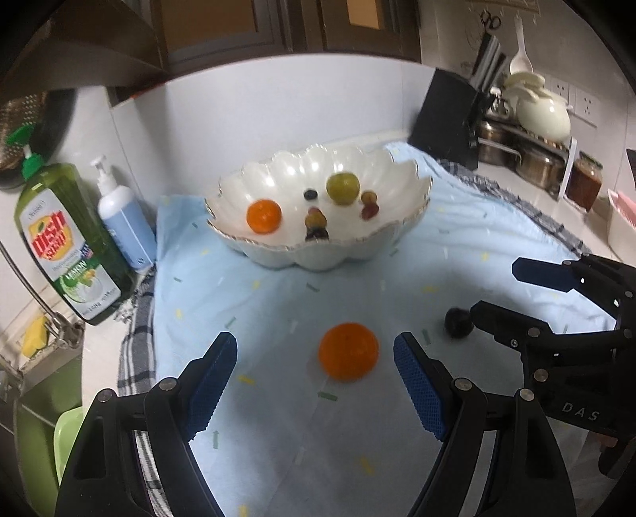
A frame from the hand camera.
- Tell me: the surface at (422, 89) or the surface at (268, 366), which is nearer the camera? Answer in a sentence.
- That would be the surface at (268, 366).
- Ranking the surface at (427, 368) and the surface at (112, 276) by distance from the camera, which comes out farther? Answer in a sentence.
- The more distant is the surface at (112, 276).
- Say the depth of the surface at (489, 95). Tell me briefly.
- Approximately 29.6 cm.
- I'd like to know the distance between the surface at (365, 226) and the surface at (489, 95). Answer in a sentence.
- They're about 40.7 cm apart.
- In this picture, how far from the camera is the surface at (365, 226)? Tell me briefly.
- 30.4 cm or so.
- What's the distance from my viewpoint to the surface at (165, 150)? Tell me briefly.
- Approximately 28.4 cm.
